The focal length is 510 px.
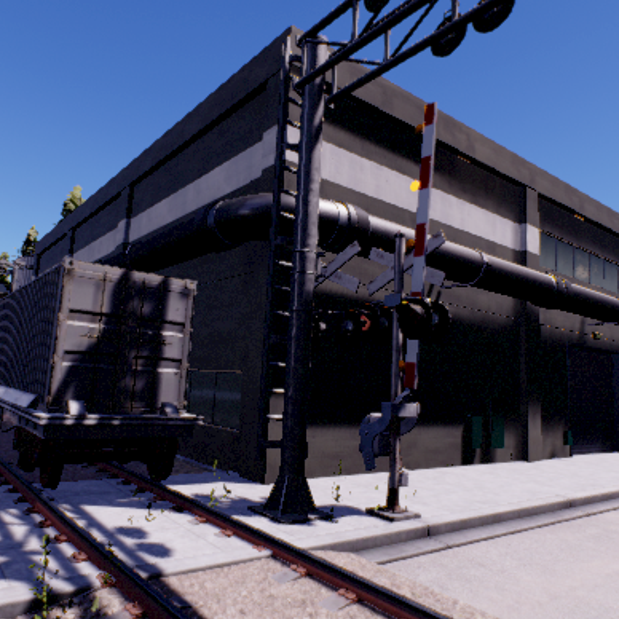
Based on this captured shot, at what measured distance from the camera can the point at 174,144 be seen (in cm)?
1747

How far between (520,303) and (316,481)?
1101 cm

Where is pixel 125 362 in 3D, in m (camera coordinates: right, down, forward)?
(-3.40, 0.97, 9.22)

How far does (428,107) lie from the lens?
31.8 ft

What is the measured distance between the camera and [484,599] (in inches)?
255

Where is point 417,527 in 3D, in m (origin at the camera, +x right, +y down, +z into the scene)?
(1.75, 3.58, 8.55)

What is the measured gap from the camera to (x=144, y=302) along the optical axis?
955 centimetres

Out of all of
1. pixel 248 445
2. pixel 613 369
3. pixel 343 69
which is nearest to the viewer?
pixel 248 445

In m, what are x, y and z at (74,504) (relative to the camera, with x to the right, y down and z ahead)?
(-3.94, 3.25, 8.35)

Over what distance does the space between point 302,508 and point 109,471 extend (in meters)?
5.29

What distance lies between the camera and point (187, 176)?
1690 cm

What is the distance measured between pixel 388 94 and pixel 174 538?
41.8ft

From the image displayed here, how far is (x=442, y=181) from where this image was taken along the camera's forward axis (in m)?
16.5

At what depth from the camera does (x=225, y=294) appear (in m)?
13.8

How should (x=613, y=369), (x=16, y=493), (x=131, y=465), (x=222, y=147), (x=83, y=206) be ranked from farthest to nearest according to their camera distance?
(x=83, y=206)
(x=613, y=369)
(x=222, y=147)
(x=131, y=465)
(x=16, y=493)

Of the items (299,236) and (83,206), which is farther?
(83,206)

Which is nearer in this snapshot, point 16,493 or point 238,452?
point 16,493

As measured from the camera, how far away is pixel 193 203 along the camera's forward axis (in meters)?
16.2

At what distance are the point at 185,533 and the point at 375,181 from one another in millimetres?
10573

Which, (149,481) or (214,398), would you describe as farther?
(214,398)

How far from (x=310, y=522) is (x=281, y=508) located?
0.52 meters

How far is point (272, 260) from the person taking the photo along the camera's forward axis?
9.50 meters

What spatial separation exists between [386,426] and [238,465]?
478 centimetres
